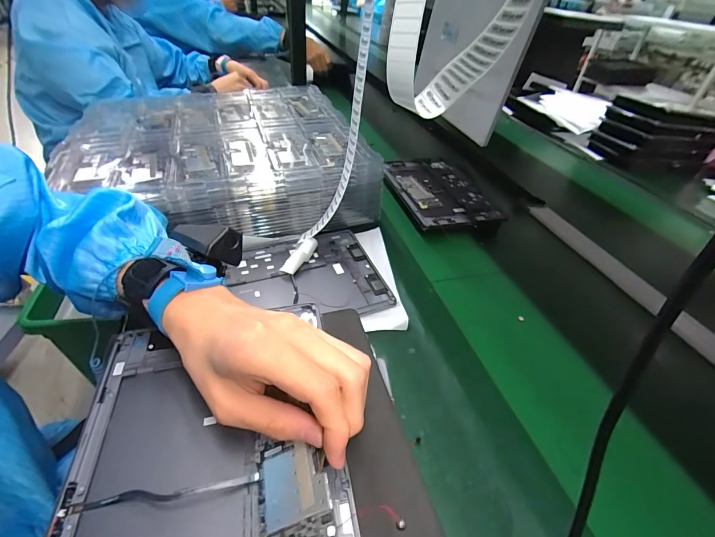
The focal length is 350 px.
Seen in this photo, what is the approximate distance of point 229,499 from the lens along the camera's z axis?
20.7 cm

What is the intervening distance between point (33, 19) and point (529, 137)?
1.232 metres

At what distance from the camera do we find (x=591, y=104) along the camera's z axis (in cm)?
114.3

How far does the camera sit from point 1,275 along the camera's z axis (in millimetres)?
287

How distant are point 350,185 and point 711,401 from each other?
0.549 m

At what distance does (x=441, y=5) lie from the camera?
29.83 inches

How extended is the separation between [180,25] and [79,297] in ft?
4.151

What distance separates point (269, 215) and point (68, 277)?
10.18 inches

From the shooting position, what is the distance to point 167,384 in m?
0.264

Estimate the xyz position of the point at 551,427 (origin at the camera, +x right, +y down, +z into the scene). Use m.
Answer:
(0.202, 0.164, 0.360)

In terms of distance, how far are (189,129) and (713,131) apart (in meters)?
1.204

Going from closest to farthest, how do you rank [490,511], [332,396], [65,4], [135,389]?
[332,396]
[135,389]
[490,511]
[65,4]

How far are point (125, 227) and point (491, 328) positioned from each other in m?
0.422

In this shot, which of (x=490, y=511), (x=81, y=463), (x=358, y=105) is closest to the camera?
(x=81, y=463)

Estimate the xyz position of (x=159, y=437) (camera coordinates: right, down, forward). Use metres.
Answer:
(-0.135, 0.116, 0.237)

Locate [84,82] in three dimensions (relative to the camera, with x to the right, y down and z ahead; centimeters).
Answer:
(-55.7, -37.9, 70.7)

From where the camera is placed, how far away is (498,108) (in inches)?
27.44

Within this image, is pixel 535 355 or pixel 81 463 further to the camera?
pixel 535 355

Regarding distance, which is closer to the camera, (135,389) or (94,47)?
(135,389)

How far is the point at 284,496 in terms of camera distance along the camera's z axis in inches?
7.90

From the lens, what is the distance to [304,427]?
202 millimetres

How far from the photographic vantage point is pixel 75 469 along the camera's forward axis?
21.3cm

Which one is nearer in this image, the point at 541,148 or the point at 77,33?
the point at 77,33
